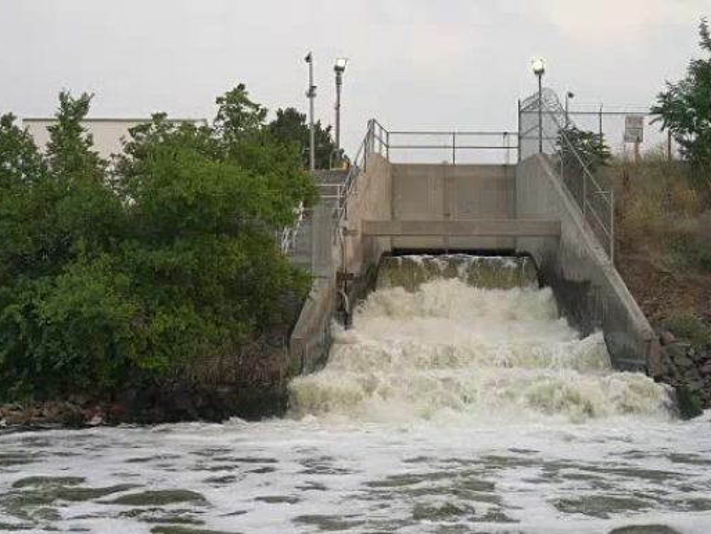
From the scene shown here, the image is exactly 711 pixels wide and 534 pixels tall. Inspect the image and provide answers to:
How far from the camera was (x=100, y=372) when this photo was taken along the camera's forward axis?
17.9 metres

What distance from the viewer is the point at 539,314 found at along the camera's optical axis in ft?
79.2

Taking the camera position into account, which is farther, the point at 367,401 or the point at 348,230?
the point at 348,230

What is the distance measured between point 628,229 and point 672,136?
419 cm

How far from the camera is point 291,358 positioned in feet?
61.6

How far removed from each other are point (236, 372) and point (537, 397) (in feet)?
17.0

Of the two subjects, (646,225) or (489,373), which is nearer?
(489,373)

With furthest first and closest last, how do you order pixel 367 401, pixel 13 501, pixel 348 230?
pixel 348 230
pixel 367 401
pixel 13 501

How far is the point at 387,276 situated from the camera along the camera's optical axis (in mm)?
26004

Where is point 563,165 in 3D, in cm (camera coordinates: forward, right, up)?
(2695, 536, 261)

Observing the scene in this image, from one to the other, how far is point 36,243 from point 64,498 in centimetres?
847

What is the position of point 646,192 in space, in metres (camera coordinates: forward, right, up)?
(27.02, 7.54, 1.94)

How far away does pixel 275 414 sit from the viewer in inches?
713

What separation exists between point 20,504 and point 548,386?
9.63 m

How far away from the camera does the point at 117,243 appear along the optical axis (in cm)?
1890

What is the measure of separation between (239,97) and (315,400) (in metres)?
6.60

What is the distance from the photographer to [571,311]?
23.4 m

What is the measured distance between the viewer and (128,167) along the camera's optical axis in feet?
65.2

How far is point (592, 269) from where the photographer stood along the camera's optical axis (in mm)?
22146

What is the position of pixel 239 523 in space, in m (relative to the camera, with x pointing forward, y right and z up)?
(10.14, -1.12, -2.46)

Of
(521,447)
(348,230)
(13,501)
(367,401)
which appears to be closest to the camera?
(13,501)

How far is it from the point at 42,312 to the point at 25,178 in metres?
3.72
